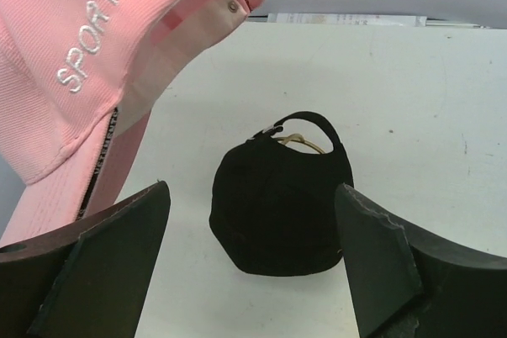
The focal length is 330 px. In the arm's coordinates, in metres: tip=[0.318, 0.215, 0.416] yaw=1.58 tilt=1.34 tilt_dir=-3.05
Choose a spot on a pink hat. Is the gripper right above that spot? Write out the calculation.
Pink hat: at (161, 7)
Where the gripper would land: (341, 274)
Offset right in the picture ≈ -0.017 m
Offset up in the picture ≈ 0.058 m
Picture right, in the arm's axes = (cos(yaw), sin(yaw)) = (cos(1.58), sin(1.58)) = (-0.009, 1.000)
Picture up, in the arm's axes = (-sin(yaw), cos(yaw)) = (-1.000, -0.009)
Move = offset right × picture right + offset up × picture up = -0.017 × (-0.009, 1.000) + 0.058 × (-1.000, -0.009) = (-0.058, -0.018) m
Target = tip + move = (0.318, 0.215) + (-0.058, -0.018) = (0.260, 0.197) m
Distance to move = √((-0.058)² + (-0.018)²) = 0.061 m
Lined up (within 0.02 m)? 0.061 ≥ 0.02, so no
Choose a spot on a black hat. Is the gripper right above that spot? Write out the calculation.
Black hat: at (273, 219)
Where the gripper would land: (341, 274)
Offset right in the picture ≈ -0.037 m
Offset up in the picture ≈ 0.029 m
Picture right, in the arm's axes = (cos(yaw), sin(yaw)) = (cos(1.58), sin(1.58)) = (-0.009, 1.000)
Picture up, in the arm's axes = (-sin(yaw), cos(yaw)) = (-1.000, -0.009)
Move = offset right × picture right + offset up × picture up = -0.037 × (-0.009, 1.000) + 0.029 × (-1.000, -0.009) = (-0.029, -0.037) m
Target = tip + move = (0.318, 0.215) + (-0.029, -0.037) = (0.289, 0.178) m
Distance to move = √((-0.029)² + (-0.037)²) = 0.047 m
Lined up (within 0.02 m)? 0.047 ≥ 0.02, so no
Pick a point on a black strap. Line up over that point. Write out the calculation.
Black strap: at (307, 116)
Where the gripper would land: (341, 274)
Offset right in the picture ≈ -0.001 m
Offset up in the picture ≈ 0.141 m
Picture right, in the arm's axes = (cos(yaw), sin(yaw)) = (cos(1.58), sin(1.58)) = (-0.009, 1.000)
Picture up, in the arm's axes = (-sin(yaw), cos(yaw)) = (-1.000, -0.009)
Move = offset right × picture right + offset up × picture up = -0.001 × (-0.009, 1.000) + 0.141 × (-1.000, -0.009) = (-0.141, -0.002) m
Target = tip + move = (0.318, 0.215) + (-0.141, -0.002) = (0.177, 0.213) m
Distance to move = √((-0.141)² + (-0.002)²) = 0.141 m
Lined up before the move (within 0.02 m)? 0.141 ≥ 0.02, so no
